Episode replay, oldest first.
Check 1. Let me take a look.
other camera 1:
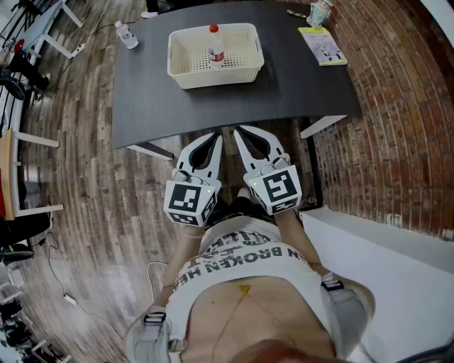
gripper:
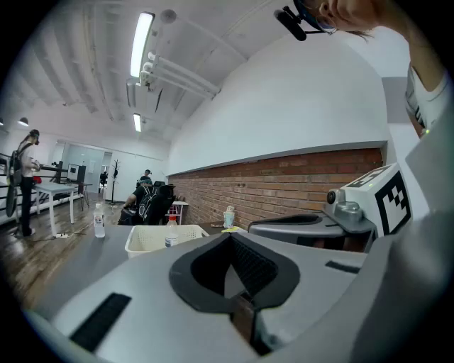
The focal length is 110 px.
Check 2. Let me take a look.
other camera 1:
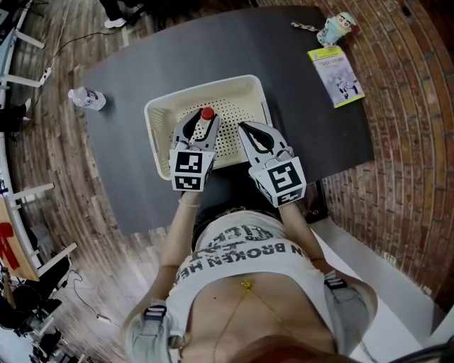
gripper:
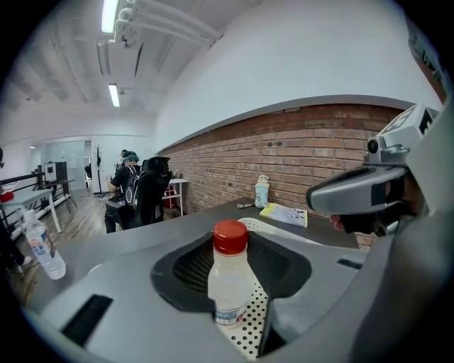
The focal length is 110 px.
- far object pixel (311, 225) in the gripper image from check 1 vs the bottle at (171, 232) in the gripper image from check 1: the bottle at (171, 232) in the gripper image from check 1
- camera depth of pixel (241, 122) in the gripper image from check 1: 1036mm
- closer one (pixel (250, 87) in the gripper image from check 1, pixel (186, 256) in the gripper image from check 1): pixel (186, 256) in the gripper image from check 1
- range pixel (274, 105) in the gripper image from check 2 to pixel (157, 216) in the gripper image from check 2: 1499mm
